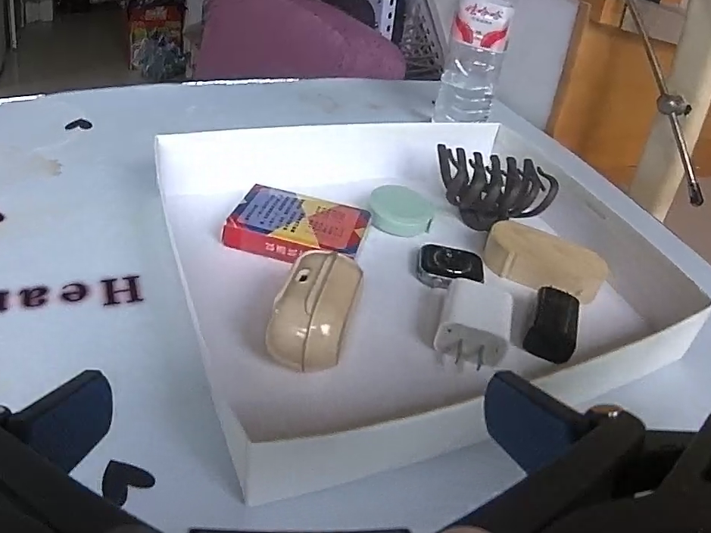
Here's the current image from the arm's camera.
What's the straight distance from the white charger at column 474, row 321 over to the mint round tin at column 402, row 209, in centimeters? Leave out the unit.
13.3
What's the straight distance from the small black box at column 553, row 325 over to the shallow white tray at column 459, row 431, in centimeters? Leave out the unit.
11.1
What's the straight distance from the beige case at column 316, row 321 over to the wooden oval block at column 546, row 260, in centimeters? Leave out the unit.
18.6
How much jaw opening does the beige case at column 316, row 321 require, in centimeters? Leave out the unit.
3.8
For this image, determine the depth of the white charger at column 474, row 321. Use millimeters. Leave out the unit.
300
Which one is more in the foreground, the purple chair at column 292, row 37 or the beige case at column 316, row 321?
beige case
